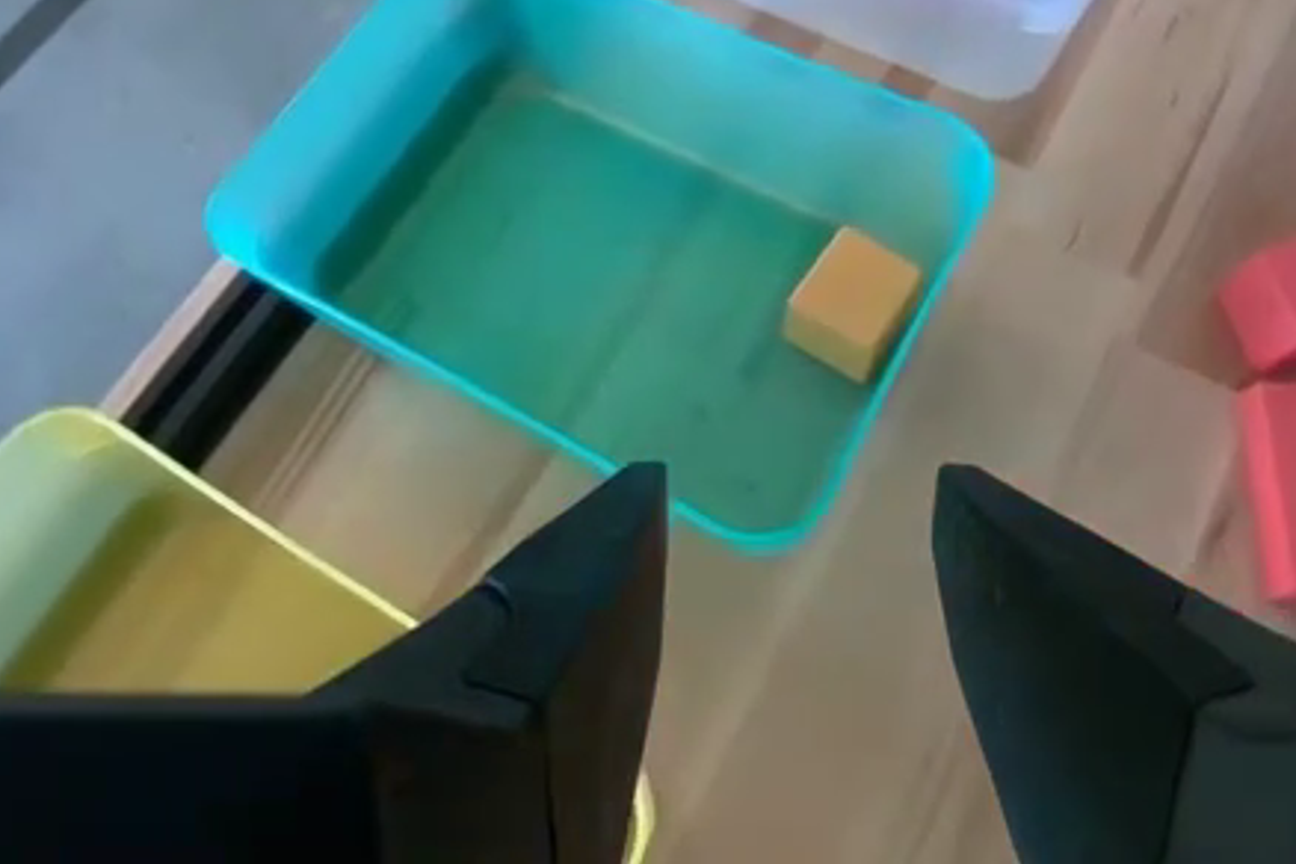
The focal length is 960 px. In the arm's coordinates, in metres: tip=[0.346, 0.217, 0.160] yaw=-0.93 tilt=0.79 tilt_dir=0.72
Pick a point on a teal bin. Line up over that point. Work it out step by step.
Teal bin: pixel (368, 190)
Going straight down, the gripper lands at: (818, 677)
Error right in the picture ≈ -0.138 m
Error up in the picture ≈ 0.148 m
Picture right, in the arm's axes = (cos(yaw), sin(yaw)) = (cos(-0.93), sin(-0.93)) = (0.598, -0.802)
Picture up, in the arm's axes = (-sin(yaw), cos(yaw)) = (0.802, 0.598)
Move = error right * picture right + error up * picture up = -0.138 * (0.598, -0.802) + 0.148 * (0.802, 0.598) = (0.036, 0.199) m
Target = tip + move = (0.346, 0.217) + (0.036, 0.199) = (0.382, 0.416) m
Length of the move = sqrt(0.036^2 + 0.199^2) = 0.202 m
Lined up before the move (within 0.02 m)? 0.202 >= 0.02, so no
